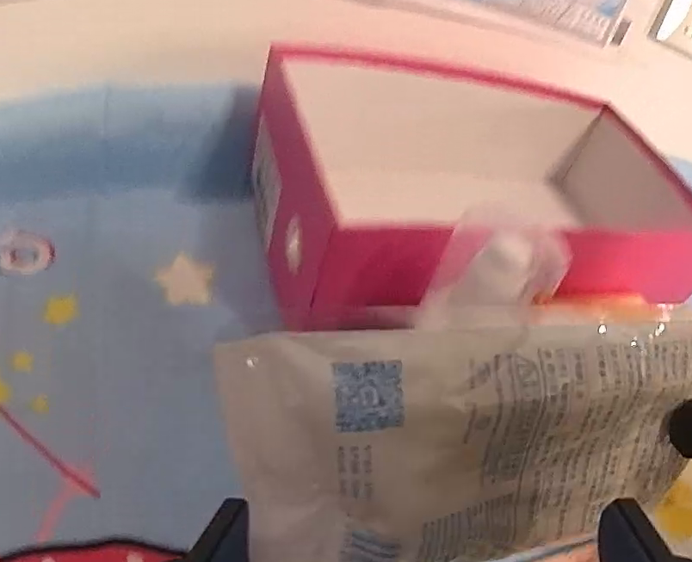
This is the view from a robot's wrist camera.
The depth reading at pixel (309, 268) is 22.7 cm.
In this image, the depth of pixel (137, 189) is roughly 34.5 cm.
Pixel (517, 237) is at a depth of 18.1 cm.
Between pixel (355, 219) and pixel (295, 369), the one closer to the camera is pixel (295, 369).
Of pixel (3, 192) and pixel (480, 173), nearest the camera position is pixel (3, 192).
